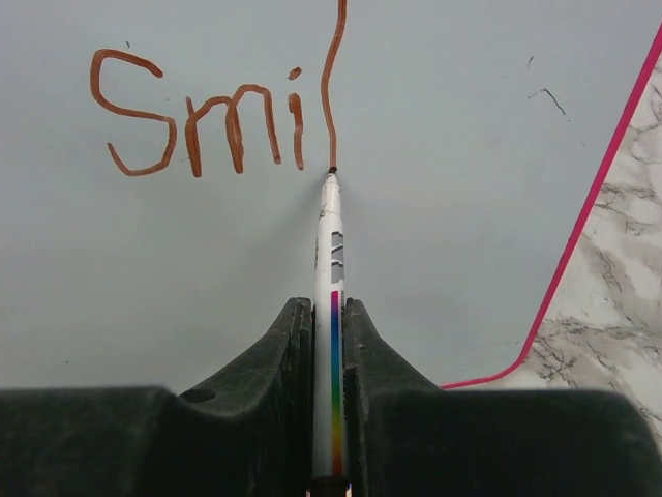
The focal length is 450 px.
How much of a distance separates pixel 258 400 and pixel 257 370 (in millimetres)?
19

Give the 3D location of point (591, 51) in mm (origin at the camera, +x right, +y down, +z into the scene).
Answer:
(110, -83, 185)

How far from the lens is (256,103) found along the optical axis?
17.5 cm

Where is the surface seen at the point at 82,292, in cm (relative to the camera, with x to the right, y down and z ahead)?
(-11.8, 2.1, 21.6)

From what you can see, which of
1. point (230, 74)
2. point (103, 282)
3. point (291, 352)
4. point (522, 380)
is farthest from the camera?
point (522, 380)

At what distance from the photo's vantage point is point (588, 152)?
218mm

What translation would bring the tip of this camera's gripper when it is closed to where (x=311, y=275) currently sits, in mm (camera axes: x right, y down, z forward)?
(-10, -6, 88)

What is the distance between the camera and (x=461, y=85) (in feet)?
0.606

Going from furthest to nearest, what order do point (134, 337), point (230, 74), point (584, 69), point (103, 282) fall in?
point (134, 337), point (103, 282), point (584, 69), point (230, 74)

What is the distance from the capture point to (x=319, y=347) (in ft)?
0.413

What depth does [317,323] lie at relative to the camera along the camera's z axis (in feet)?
0.442

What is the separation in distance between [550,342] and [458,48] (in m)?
0.292

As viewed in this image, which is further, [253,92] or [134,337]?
[134,337]

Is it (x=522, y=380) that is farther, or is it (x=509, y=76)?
(x=522, y=380)

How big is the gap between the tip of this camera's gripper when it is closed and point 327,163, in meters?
0.074

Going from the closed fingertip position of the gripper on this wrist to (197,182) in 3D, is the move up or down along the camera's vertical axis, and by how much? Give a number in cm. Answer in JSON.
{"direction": "up", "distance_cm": 4.8}

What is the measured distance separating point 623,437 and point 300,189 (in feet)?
0.591

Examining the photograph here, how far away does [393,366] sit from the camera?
0.087 metres

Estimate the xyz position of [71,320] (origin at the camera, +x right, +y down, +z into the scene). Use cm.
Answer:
(-12.8, 3.6, 22.5)

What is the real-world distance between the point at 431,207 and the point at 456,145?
34 millimetres

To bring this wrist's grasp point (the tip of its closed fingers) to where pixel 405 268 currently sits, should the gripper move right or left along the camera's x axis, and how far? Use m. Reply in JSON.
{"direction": "right", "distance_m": 0.041}

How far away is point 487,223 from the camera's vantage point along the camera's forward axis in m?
0.235

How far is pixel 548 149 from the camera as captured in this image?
0.696 feet

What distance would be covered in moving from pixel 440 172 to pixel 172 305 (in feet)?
0.489

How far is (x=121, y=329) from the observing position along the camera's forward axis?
0.235 meters

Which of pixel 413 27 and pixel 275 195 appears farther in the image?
pixel 275 195

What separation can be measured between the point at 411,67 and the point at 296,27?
0.048 metres
